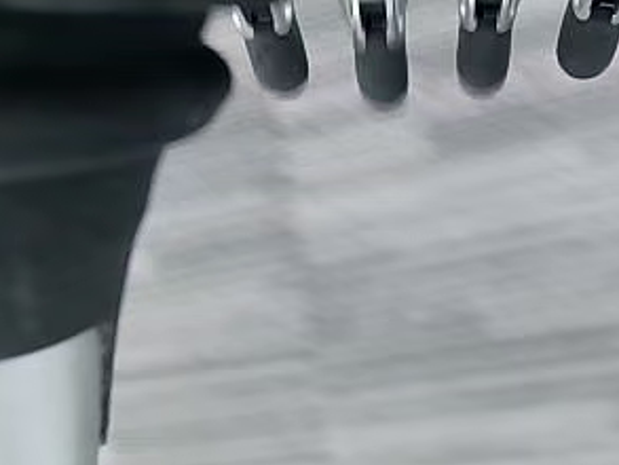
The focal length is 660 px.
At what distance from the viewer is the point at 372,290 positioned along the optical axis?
2.033ft

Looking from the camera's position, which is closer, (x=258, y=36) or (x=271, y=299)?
(x=258, y=36)

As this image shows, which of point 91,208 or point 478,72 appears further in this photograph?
point 478,72

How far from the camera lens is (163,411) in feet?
2.283

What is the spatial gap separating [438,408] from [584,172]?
248 millimetres

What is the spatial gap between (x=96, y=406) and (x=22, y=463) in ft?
0.033

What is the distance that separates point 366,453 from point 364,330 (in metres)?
0.116

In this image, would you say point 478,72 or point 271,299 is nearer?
point 478,72

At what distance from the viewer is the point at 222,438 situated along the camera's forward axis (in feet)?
2.213

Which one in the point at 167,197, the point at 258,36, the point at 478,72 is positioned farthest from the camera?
the point at 167,197

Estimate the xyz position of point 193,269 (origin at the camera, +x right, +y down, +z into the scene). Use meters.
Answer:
(-0.116, 0.037, 0.681)

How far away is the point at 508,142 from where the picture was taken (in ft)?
1.890

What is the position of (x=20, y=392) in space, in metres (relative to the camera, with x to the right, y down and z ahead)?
(-0.030, 0.016, 0.071)

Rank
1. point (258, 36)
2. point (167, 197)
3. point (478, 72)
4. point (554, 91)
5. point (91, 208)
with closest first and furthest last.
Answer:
point (91, 208)
point (258, 36)
point (478, 72)
point (554, 91)
point (167, 197)

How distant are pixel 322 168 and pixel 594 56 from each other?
1.537 feet

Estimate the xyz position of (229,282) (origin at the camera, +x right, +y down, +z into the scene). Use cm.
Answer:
(-7.8, 5.0, 66.8)

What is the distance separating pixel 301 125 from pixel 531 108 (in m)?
0.213

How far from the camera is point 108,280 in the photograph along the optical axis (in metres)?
0.074

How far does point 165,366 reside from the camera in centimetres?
69.4

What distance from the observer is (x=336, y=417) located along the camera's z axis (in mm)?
635

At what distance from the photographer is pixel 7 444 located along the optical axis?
74mm

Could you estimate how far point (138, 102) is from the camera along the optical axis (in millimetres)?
60

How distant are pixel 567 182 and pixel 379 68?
424 millimetres
